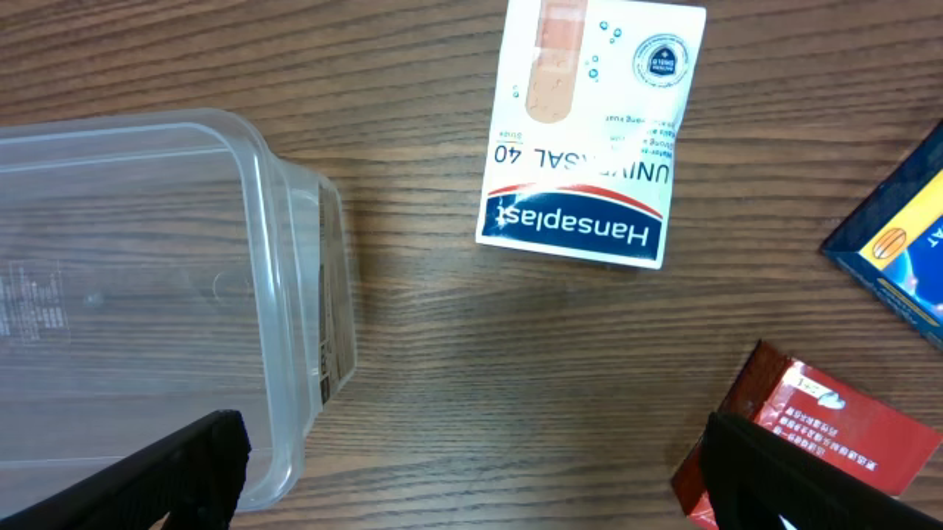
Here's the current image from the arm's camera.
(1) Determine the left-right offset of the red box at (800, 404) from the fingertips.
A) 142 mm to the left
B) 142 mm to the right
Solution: B) 142 mm to the right
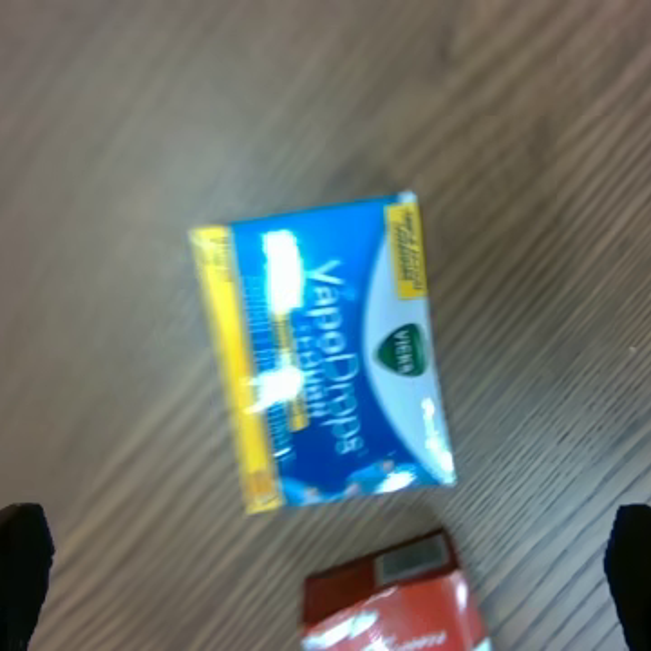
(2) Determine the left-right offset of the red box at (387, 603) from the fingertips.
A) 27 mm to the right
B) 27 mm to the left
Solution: A) 27 mm to the right
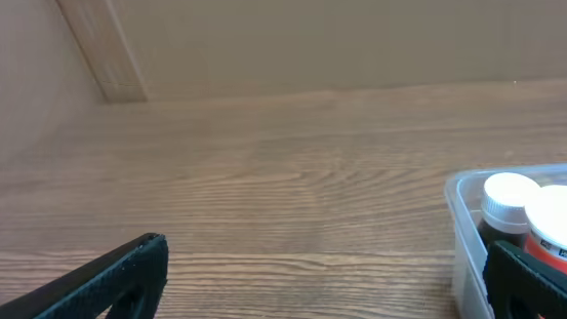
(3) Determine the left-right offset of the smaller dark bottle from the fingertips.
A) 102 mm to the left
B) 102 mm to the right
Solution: B) 102 mm to the right
